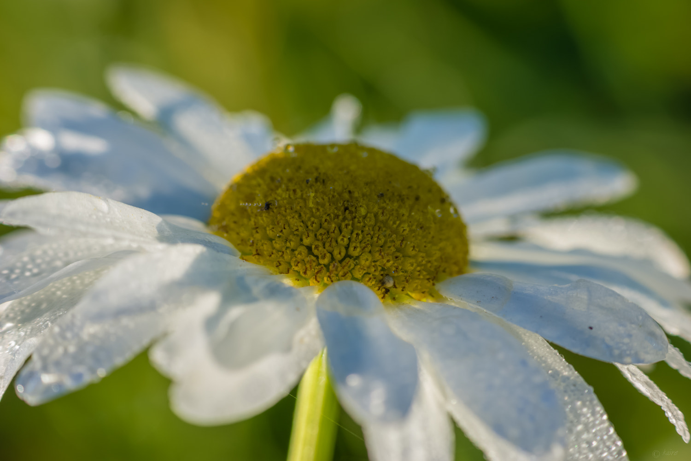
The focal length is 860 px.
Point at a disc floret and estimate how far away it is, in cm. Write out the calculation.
Location: (344, 221)
Edges: (219, 196), (466, 243)
Span in pixels = √((466 − 219)² + (243 − 196)²) = 251 px
Real span ≈ 1.5 cm
Depth = focal length × real span ÷ span in pixels = 860 × 1.5 ÷ 251 = 5.1 cm
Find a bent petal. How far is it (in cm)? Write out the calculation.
Location: (567, 314)
Edges: (436, 285), (667, 343)
Span in pixels = √((667 − 436)² + (343 − 285)²) = 238 px
Real span ≈ 1.2 cm
Depth = focal length × real span ÷ span in pixels = 860 × 1.2 ÷ 238 = 4.3 cm
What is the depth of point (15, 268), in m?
0.05
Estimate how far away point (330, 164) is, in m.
0.06
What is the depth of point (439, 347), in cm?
4.3
